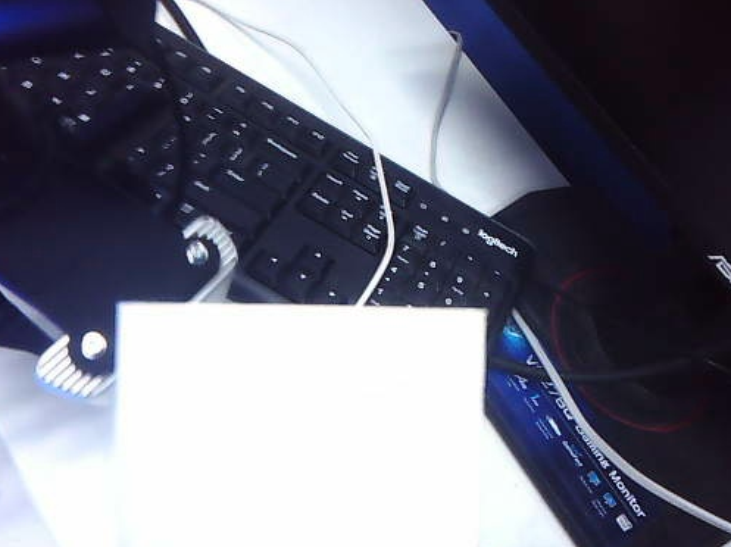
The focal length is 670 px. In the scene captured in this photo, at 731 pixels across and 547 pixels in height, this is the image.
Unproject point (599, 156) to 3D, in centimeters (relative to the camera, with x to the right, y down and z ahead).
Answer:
(18.6, -9.3, 53.6)

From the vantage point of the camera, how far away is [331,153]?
45.6 cm

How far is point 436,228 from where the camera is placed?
45.2 cm

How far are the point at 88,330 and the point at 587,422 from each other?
33.2cm

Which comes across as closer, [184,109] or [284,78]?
[184,109]

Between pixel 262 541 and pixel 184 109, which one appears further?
pixel 184 109

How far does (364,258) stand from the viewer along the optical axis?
42.3 cm

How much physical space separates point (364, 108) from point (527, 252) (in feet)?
0.616

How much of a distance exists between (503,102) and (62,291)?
46.5 centimetres

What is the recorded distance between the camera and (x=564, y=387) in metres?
0.433

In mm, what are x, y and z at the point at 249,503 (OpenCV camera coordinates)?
(-14, 27, 79)

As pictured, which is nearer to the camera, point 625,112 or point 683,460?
point 625,112

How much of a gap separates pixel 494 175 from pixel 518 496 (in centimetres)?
26.8

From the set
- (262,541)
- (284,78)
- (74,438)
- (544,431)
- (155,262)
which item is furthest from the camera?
(284,78)

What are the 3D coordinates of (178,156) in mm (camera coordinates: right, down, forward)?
(-115, -72, 417)

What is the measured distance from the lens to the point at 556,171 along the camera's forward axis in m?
0.583

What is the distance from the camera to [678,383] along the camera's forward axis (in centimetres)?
48.1

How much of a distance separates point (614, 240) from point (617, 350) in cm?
11.7

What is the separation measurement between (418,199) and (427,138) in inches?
4.57

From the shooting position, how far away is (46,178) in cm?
25.2

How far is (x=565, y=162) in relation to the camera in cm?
57.0

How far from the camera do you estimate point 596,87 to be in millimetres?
363

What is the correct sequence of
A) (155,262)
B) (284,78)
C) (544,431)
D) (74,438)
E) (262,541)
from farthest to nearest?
(284,78)
(544,431)
(74,438)
(155,262)
(262,541)
